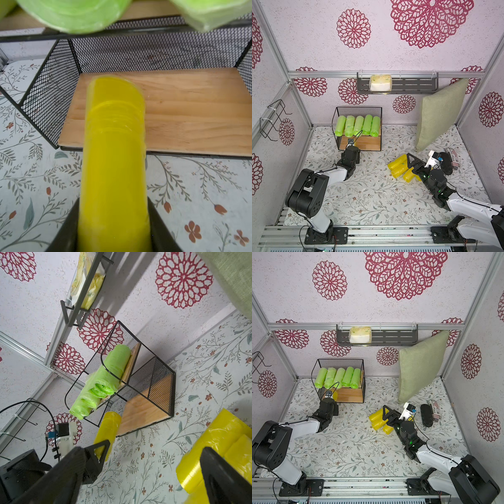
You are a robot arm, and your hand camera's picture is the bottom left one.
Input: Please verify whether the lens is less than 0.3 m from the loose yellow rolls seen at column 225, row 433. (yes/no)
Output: Yes.
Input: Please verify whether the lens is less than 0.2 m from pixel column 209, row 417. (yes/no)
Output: No.
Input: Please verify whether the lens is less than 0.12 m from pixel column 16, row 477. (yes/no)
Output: No.
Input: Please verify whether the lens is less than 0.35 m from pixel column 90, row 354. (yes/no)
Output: No.
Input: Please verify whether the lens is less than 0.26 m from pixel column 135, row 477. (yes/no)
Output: No.
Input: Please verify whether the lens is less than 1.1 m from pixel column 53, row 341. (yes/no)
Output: Yes.
